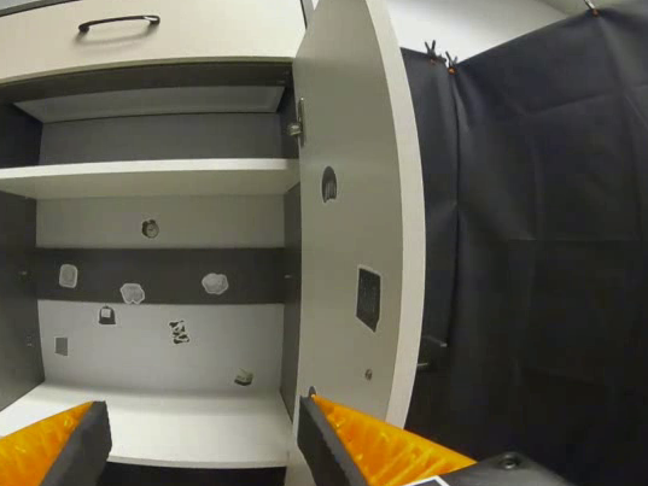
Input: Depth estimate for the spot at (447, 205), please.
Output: about 111.5 cm
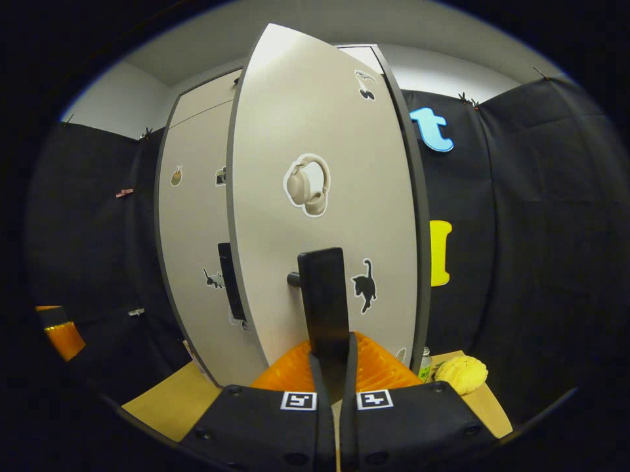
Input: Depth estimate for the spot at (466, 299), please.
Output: about 73.9 cm
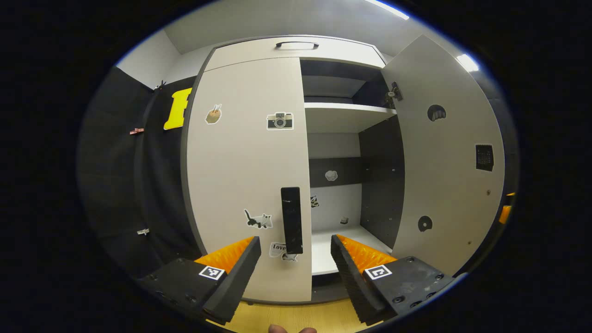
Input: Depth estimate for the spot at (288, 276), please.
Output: about 26.6 cm
